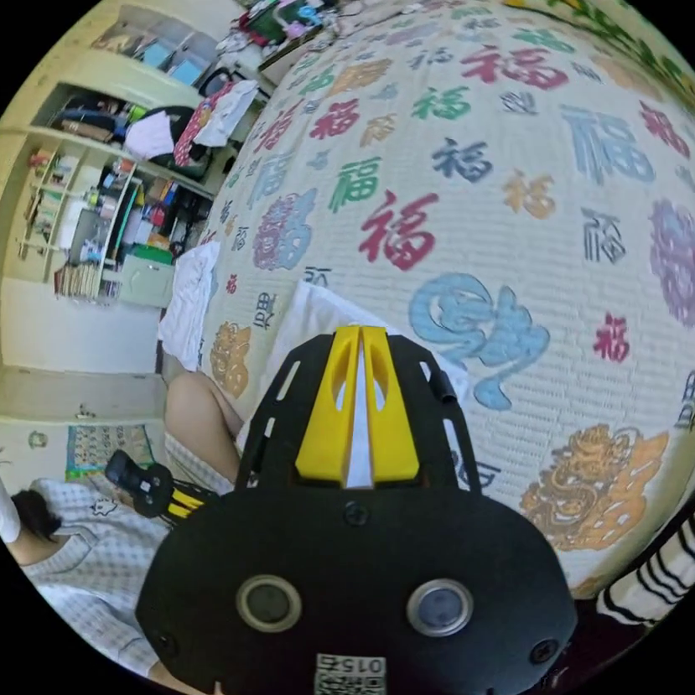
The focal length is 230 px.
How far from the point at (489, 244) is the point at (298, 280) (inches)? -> approx. 11.6in
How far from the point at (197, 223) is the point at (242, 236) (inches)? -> approx. 84.9in
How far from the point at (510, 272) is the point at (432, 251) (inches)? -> approx. 3.8in
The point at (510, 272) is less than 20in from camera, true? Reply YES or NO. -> YES
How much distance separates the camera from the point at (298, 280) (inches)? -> approx. 15.1in
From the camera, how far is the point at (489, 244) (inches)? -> approx. 8.5in
